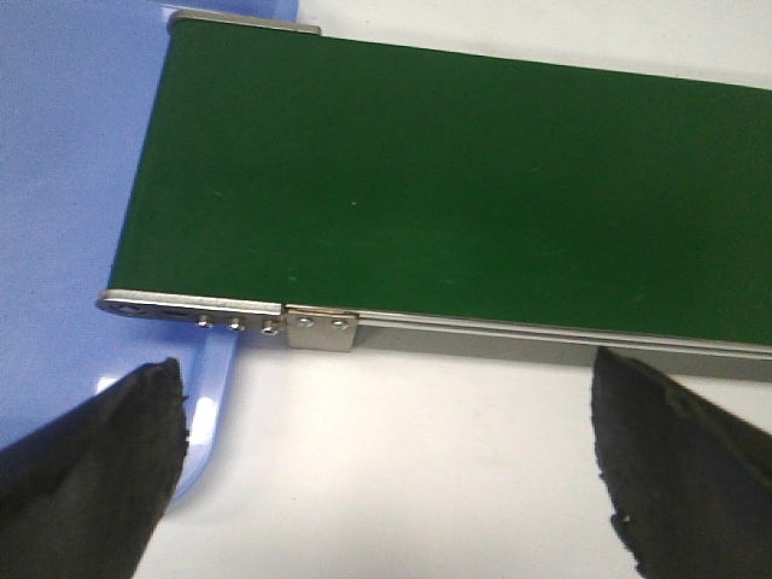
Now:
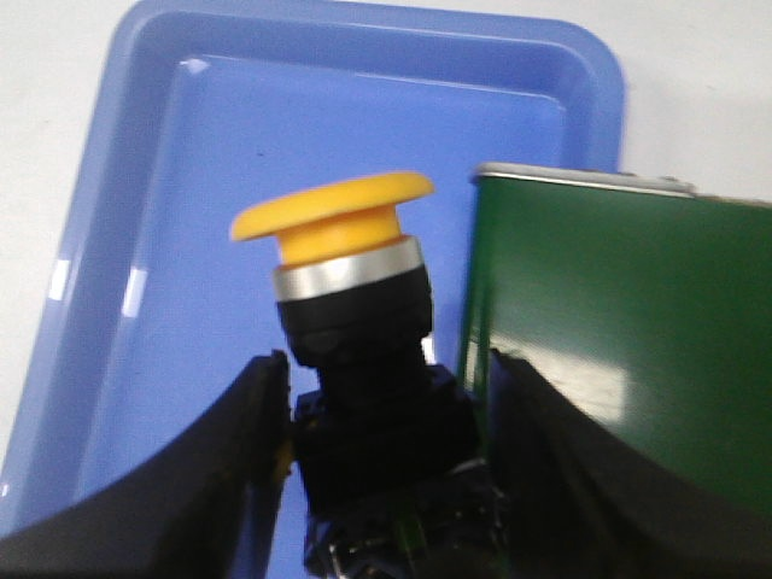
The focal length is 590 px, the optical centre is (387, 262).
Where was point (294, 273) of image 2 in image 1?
out of view
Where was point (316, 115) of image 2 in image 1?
[74, 18]
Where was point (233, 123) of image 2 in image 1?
out of view
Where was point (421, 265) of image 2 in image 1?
moved
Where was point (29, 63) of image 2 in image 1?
out of view
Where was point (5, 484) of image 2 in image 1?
out of view
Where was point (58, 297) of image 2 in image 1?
out of view
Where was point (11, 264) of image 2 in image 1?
out of view
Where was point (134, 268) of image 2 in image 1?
out of view
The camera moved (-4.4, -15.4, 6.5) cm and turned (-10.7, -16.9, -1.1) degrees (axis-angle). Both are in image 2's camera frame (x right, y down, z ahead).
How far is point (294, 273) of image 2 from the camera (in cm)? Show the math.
Match in image 1: out of view, so can't triangulate
Depth by eye ≈ 10.9 cm
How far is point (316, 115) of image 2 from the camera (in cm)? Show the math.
Match in image 1: (74, 18)
Lens distortion: small
With the camera's turn undone = (74, 18) rotated by (10.7, 16.9, 1.1) degrees = (259, -93)
Disparity in y = -93 − 115 = -208 px
Pixels from centre = -93 − 262 = -355 px
Depth = (focal length × move down − pixels from centre × move ahead) ÷ disparity = (590 × (-15.4) − (-355) × 6.5) ÷ (-208) = (-9086 − (-2307.5)) ÷ (-208) = -6778.5 ÷ (-208) = 32.6 cm
